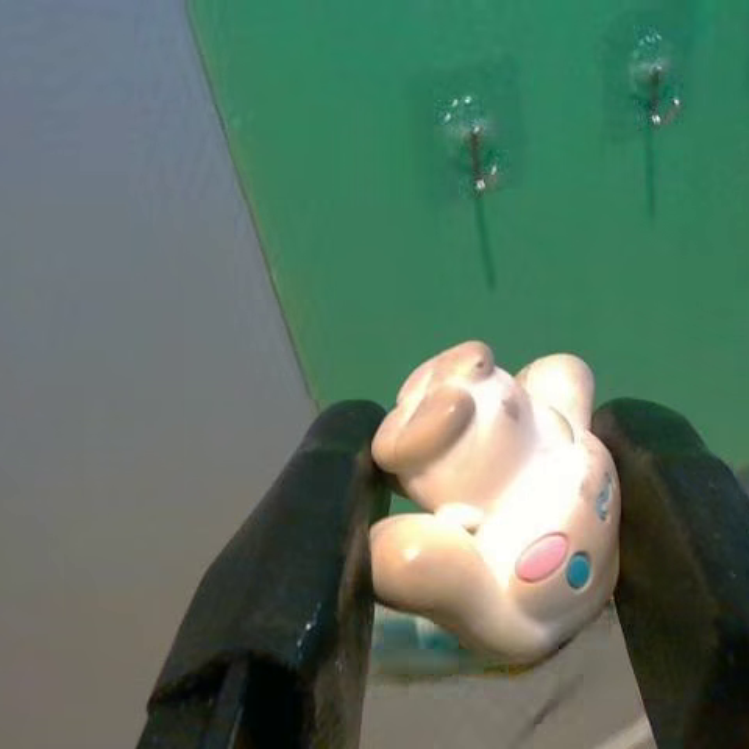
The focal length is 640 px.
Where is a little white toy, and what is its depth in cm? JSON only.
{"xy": [507, 560], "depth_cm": 7.2}
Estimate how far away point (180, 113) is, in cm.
22.2
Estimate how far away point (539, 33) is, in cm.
26.6
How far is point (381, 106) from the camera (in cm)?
24.8
